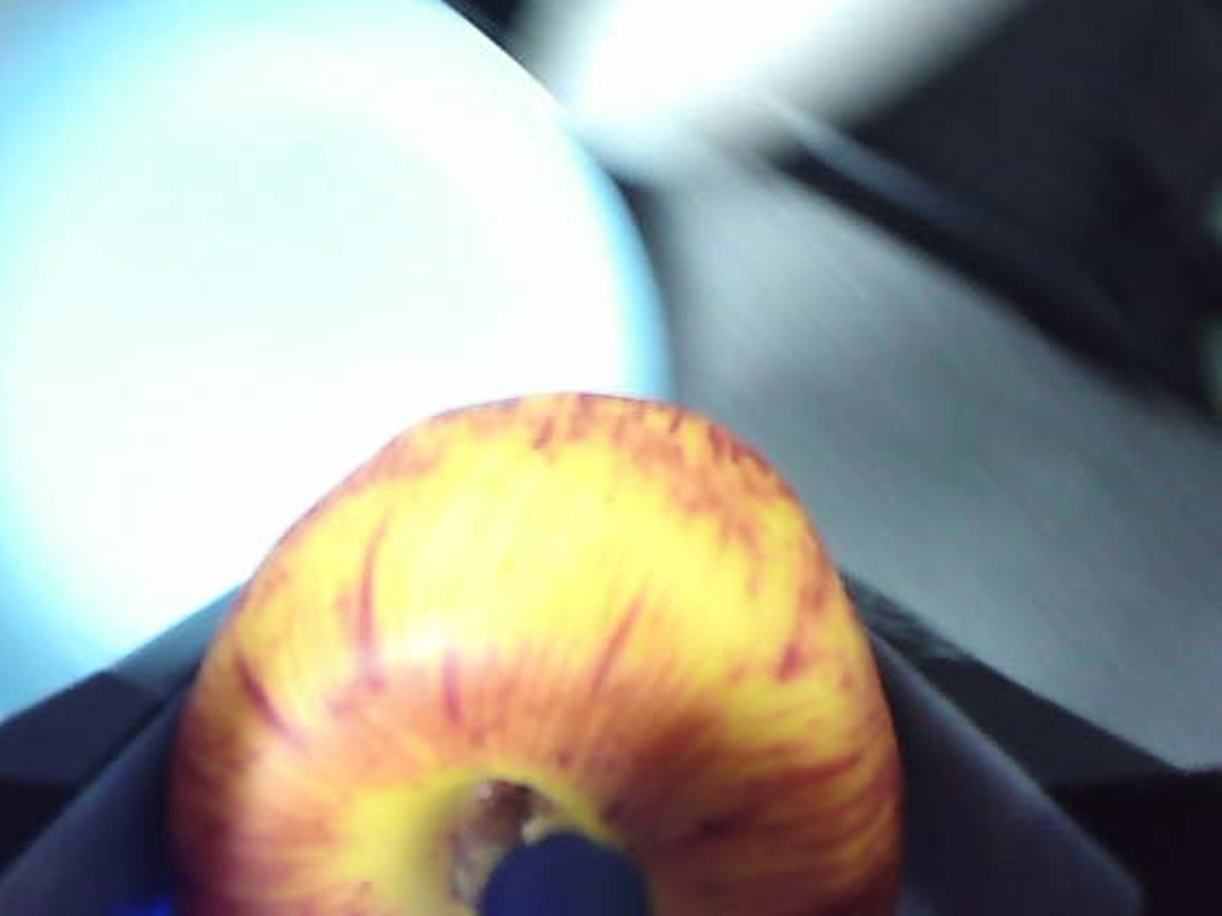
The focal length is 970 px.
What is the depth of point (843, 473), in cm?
23.3
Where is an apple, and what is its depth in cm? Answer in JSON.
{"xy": [563, 615], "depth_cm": 7.4}
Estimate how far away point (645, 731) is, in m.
0.074
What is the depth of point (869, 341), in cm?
23.5
